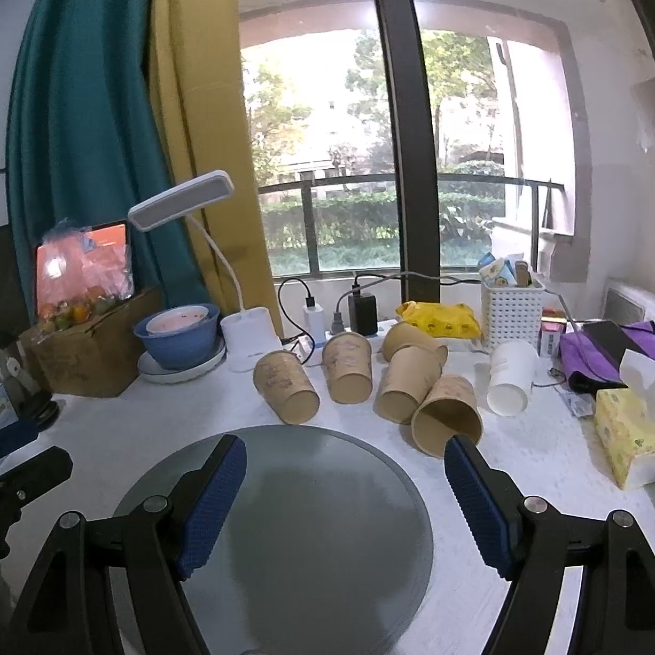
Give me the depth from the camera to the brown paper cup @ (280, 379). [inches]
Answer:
I'd say 15.5 in.
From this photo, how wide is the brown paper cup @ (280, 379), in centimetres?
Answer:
Close to 6.2 cm.
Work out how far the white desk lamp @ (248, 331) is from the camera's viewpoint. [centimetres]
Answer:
55.6 cm.
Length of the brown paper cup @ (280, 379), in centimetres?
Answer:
Approximately 10.1 cm.
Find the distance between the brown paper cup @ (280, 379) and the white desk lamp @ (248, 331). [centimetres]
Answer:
It's about 19.8 cm.
